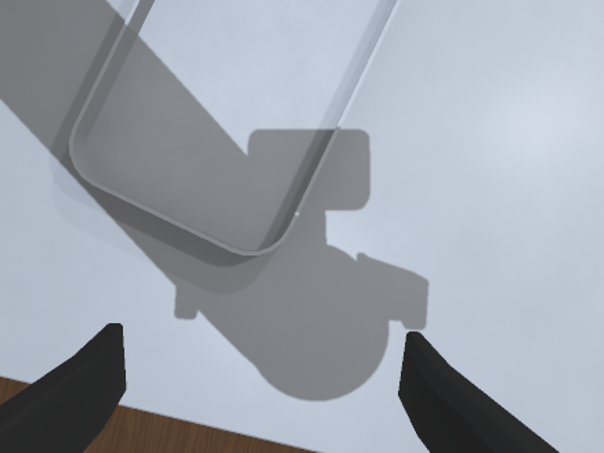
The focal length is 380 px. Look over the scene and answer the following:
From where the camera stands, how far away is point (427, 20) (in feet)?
0.804

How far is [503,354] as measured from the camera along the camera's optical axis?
242mm

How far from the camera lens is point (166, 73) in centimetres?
23.6

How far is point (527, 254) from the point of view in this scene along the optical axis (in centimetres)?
24.4

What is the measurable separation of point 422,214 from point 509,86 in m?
0.098

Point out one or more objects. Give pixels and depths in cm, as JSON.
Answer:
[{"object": "tray", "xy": [234, 90], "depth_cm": 23.7}]

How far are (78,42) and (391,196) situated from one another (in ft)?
0.724

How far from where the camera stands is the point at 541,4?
248 millimetres

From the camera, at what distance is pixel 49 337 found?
0.233 metres

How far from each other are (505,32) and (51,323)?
338 millimetres

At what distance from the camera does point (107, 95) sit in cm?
23.3

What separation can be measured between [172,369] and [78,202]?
12.0cm

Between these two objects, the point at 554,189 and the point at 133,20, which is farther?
the point at 554,189

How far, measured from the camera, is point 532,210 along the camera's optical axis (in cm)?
24.5

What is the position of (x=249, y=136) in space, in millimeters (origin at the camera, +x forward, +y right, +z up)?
(237, -33, 56)

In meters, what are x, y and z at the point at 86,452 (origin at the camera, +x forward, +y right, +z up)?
(1.100, -0.633, -0.661)
